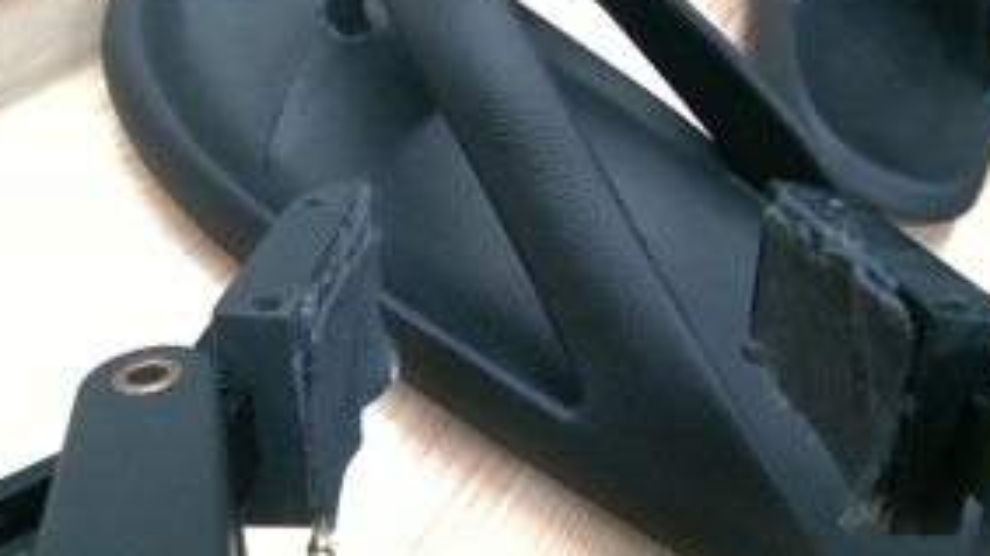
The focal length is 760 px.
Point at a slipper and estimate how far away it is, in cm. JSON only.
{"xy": [327, 57], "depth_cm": 20.3}
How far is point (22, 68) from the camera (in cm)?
19.4
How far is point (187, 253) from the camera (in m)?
0.18
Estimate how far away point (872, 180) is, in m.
0.24
